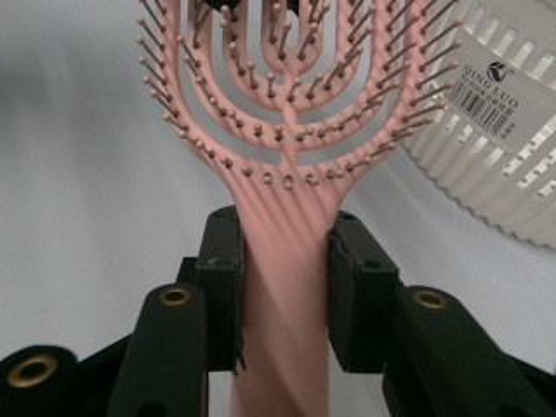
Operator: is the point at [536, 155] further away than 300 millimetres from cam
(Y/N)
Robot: N
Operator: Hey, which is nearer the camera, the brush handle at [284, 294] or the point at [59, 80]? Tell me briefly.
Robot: Closer: the brush handle at [284, 294]
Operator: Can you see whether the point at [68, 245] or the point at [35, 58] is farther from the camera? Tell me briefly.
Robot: The point at [35, 58] is the farther one.
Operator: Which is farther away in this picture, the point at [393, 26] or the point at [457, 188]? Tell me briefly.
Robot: I'd go with the point at [457, 188].
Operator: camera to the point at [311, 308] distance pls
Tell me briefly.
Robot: Roughly 86 millimetres from the viewpoint.
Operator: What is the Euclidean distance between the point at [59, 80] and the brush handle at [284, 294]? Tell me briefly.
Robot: ~219 millimetres
